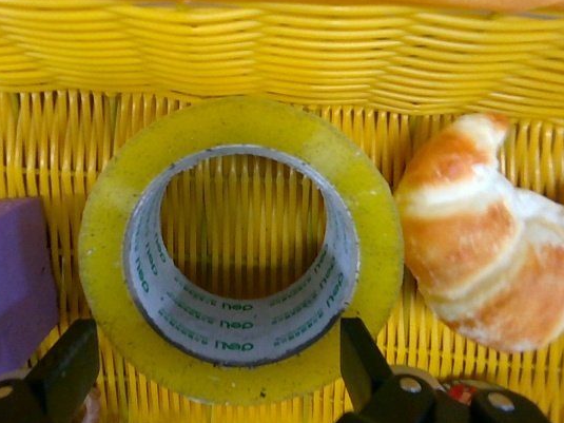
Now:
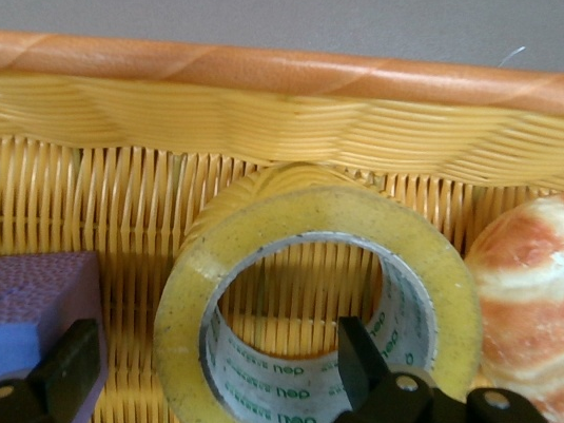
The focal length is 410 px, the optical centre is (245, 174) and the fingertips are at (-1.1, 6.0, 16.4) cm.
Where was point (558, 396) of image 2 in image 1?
[485, 309]
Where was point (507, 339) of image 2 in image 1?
[435, 256]
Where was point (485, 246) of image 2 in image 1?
[413, 167]
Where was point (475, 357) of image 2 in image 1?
[399, 266]
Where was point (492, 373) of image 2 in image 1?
[429, 298]
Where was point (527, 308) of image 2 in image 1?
[450, 222]
